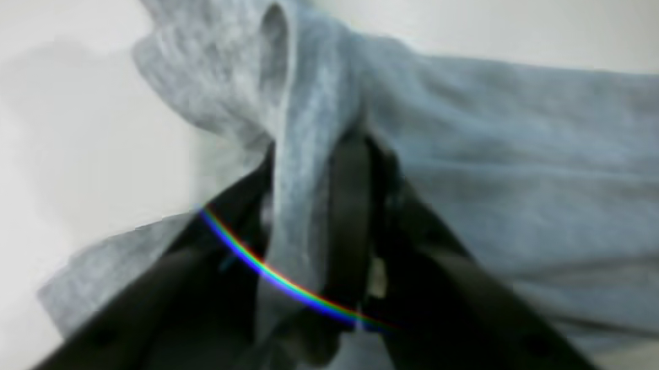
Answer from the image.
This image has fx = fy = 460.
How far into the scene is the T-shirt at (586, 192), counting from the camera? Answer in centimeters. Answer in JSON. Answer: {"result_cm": 17.4}
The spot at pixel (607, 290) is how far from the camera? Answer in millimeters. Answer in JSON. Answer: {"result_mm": 172}
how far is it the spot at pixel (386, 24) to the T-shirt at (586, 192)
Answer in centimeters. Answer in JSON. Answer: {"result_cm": 12.0}
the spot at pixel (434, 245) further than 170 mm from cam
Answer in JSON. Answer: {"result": false}
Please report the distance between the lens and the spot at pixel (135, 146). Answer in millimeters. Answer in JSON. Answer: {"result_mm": 190}
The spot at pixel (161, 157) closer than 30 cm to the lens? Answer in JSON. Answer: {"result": true}
